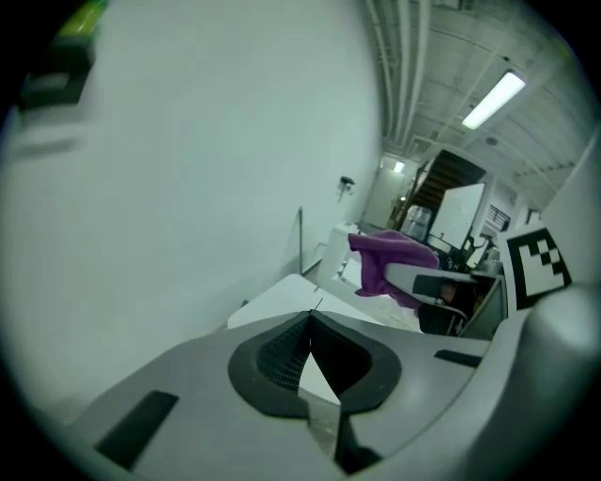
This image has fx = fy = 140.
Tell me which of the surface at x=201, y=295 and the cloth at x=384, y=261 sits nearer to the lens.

That would be the cloth at x=384, y=261.

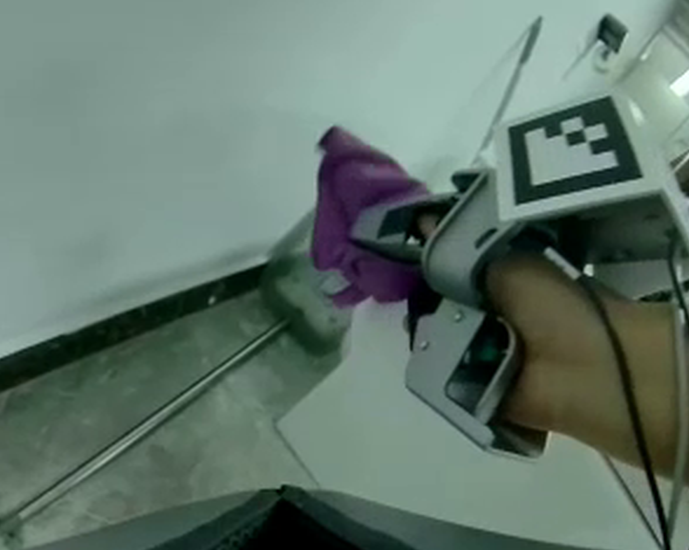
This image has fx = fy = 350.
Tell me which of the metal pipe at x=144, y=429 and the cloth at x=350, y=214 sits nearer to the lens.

That would be the cloth.

